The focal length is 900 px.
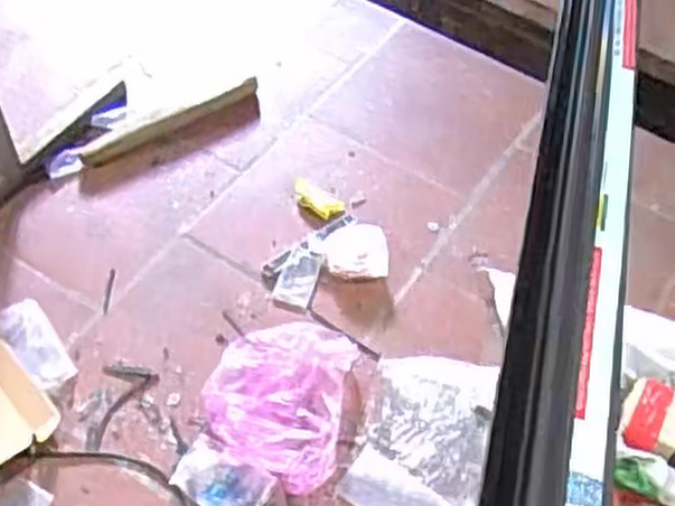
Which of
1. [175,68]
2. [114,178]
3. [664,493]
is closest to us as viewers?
[664,493]

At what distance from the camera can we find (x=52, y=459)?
4.600 ft

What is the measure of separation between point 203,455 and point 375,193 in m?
0.633

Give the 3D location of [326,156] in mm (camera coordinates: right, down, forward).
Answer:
(-23, -197, 1822)

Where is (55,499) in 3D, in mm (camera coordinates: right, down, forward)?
(-428, 375, 1369)

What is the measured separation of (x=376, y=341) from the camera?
1.598 m

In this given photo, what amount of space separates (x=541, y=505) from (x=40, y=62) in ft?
5.799

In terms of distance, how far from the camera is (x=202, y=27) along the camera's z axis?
2095 mm

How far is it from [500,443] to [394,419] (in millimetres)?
1020

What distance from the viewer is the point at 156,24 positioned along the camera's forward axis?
82.31 inches

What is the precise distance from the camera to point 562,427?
43.9 centimetres

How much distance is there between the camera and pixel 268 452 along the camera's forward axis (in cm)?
139.2

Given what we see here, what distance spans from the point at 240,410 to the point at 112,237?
1.502 feet

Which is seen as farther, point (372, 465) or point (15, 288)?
point (15, 288)

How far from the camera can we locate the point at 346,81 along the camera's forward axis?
1.975 m

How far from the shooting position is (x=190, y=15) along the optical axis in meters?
2.126

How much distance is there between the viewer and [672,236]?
165.8 cm

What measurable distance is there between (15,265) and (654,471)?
3.728 ft

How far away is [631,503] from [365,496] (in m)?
0.413

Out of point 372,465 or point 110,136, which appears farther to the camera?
point 110,136

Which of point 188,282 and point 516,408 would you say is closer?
point 516,408

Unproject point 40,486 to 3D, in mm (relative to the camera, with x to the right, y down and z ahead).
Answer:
(-452, 356, 1376)

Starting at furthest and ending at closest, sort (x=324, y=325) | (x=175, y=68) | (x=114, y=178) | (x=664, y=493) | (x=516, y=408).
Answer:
1. (x=175, y=68)
2. (x=114, y=178)
3. (x=324, y=325)
4. (x=664, y=493)
5. (x=516, y=408)
